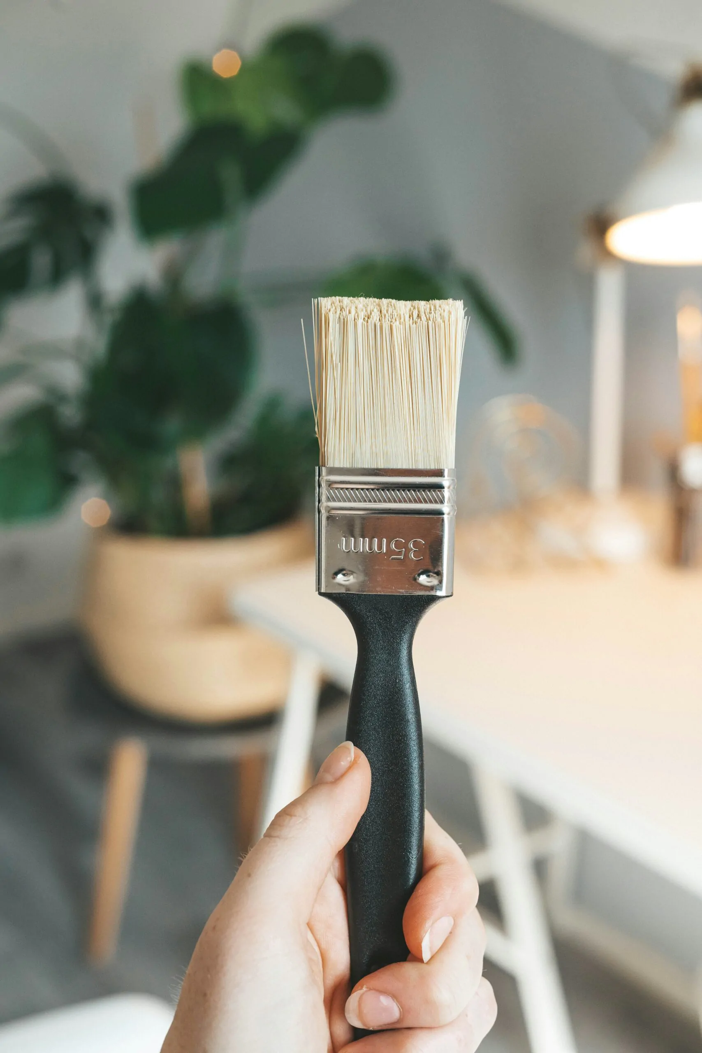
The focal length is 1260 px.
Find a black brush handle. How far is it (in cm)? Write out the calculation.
Position in the image: (390, 770)
Endpoints: (380, 966), (386, 596)
Span in the image = sqrt((386 - 380)**2 + (966 - 596)**2) = 370 px
Real span ~ 9.5 cm
Depth = focal length * real span / span in the image = 1260 * 9.5 / 370 = 32.4 cm
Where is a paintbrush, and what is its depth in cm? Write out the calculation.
Position in the image: (383, 566)
Endpoints: (378, 966), (388, 302)
Span in the image = sqrt((388 - 378)**2 + (966 - 302)**2) = 664 px
Real span ~ 16.9 cm
Depth = focal length * real span / span in the image = 1260 * 16.9 / 664 = 32.1 cm
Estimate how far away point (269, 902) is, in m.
0.333
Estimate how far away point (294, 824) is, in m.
0.332
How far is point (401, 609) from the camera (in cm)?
32.4
